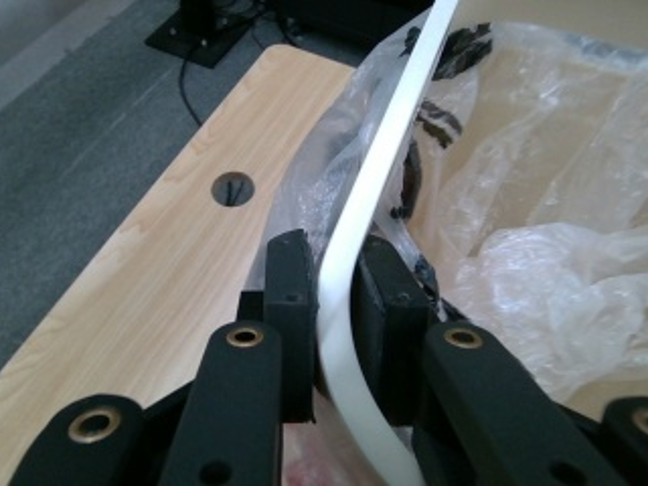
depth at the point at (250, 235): 47 centimeters
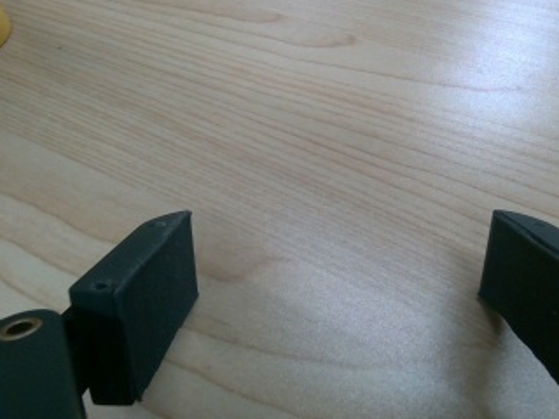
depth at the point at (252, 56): 15 centimeters
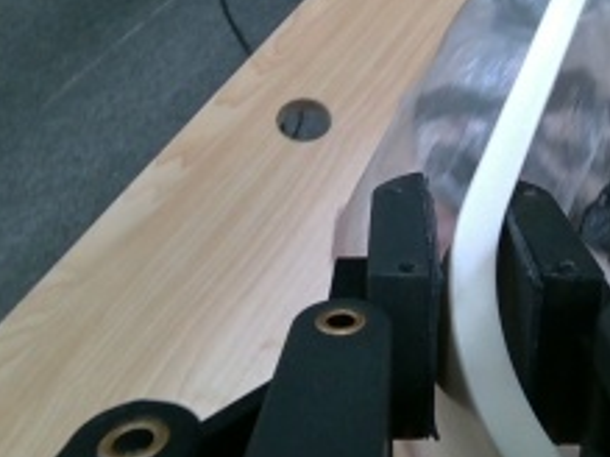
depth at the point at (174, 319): 47 centimeters
